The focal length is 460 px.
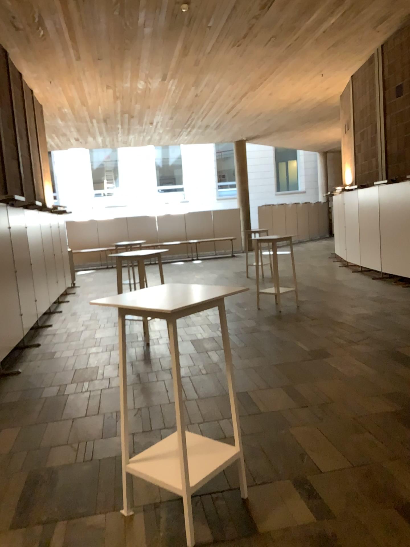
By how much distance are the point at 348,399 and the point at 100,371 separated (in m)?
2.50

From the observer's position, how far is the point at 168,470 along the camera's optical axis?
91.9 inches

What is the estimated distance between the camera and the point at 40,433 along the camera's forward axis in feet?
11.6

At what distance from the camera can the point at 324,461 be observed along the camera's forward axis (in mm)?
2826

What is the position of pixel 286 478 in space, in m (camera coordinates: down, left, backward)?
(1.23, -0.48, -2.67)

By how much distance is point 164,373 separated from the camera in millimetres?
4684

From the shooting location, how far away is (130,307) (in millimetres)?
2133

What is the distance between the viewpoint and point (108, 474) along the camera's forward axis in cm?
288

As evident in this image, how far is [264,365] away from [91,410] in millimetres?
1728

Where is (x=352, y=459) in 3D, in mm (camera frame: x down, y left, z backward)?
(1183, -914, -2824)

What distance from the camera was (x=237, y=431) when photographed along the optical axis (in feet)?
9.41

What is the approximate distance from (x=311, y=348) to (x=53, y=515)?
3.18 m

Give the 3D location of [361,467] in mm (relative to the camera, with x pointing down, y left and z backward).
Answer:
(1194, -935, -2730)

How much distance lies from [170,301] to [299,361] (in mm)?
2825

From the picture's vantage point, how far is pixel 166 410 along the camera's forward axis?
377 centimetres

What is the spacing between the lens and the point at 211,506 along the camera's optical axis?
97.4 inches
